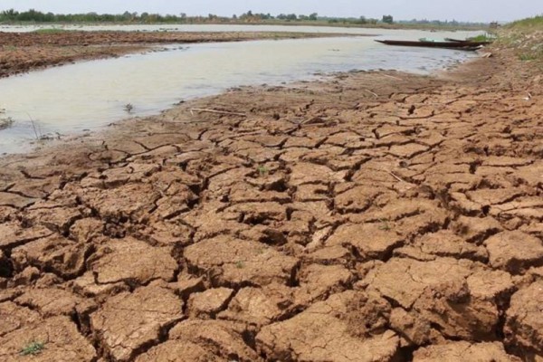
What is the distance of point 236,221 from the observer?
3303 millimetres

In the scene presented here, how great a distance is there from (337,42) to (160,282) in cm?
2274

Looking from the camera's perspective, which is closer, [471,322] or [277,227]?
[471,322]

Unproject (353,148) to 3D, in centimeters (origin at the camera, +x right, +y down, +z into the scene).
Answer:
(77, -30, 475)

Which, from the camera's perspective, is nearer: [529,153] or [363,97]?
[529,153]

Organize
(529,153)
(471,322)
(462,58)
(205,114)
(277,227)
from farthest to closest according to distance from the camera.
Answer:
1. (462,58)
2. (205,114)
3. (529,153)
4. (277,227)
5. (471,322)

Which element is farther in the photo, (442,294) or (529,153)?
(529,153)

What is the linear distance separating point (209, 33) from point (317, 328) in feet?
89.6

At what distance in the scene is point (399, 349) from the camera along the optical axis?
2133 mm

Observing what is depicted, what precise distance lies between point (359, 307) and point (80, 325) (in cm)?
131

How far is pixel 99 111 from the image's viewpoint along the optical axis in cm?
693

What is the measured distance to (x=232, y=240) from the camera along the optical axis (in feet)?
9.96

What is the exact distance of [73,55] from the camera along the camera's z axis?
1430 cm

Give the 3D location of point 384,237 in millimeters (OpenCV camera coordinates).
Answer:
(663, 333, 2957)

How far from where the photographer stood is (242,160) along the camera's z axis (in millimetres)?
4535

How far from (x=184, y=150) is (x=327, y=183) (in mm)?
1659

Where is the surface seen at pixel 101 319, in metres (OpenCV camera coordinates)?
(-0.79, 0.64, 2.34)

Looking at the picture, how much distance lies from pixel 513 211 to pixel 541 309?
43.0 inches

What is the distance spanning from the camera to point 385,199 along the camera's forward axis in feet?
11.5

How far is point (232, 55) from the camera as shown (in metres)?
15.8

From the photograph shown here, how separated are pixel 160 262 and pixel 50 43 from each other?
56.8 ft

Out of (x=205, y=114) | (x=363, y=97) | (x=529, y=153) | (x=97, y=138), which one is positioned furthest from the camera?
(x=363, y=97)

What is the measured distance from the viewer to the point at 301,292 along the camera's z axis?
2.51 meters
